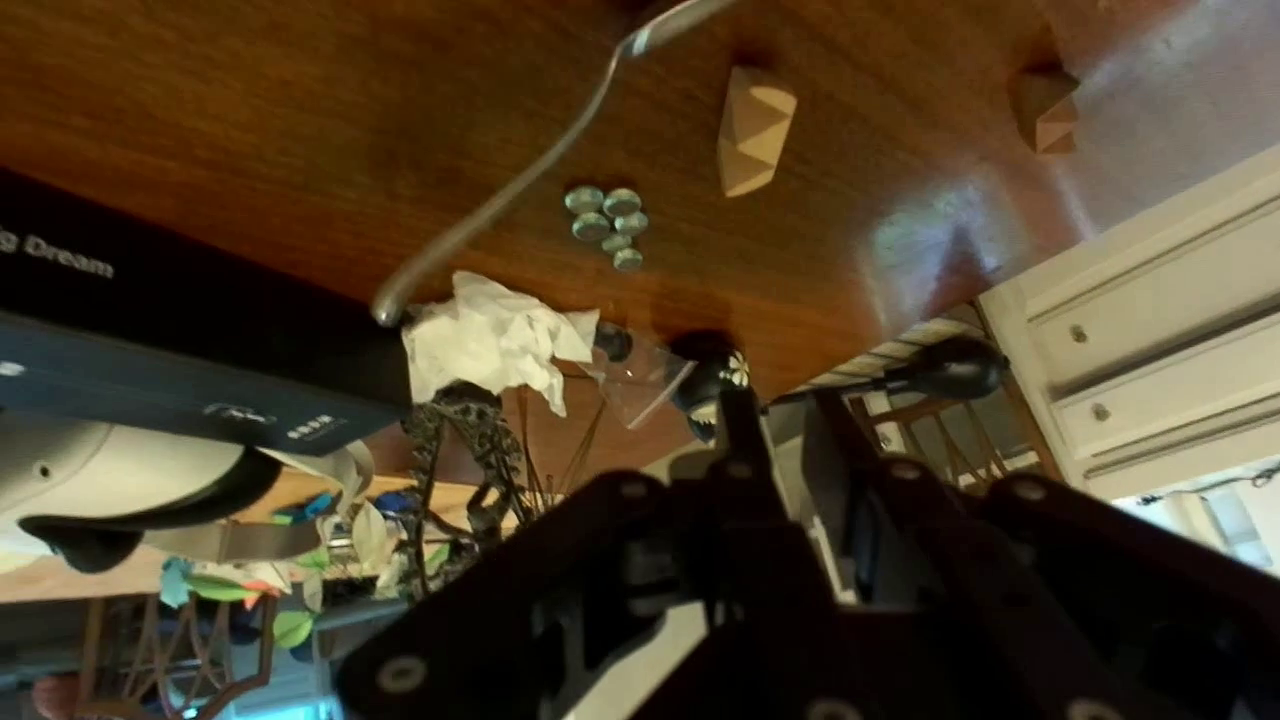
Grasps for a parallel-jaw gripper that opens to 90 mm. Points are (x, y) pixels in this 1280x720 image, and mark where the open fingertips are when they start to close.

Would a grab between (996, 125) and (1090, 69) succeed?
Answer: Yes

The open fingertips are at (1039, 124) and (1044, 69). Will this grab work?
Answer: No

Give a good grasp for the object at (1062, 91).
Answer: [[996, 125], [1088, 87]]

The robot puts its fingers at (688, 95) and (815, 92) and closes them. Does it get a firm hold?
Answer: Yes

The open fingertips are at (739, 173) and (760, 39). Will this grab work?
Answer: Yes

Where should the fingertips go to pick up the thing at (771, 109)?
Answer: [[673, 128], [820, 108]]

